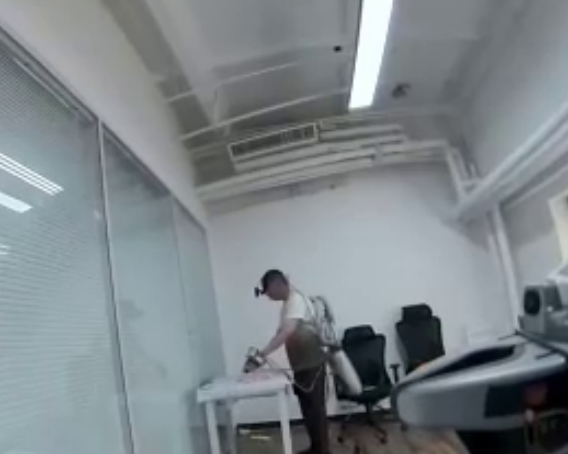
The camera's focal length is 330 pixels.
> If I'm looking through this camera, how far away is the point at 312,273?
3.21 m.
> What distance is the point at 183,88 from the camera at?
2.73 m.
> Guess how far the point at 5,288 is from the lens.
0.67 m.
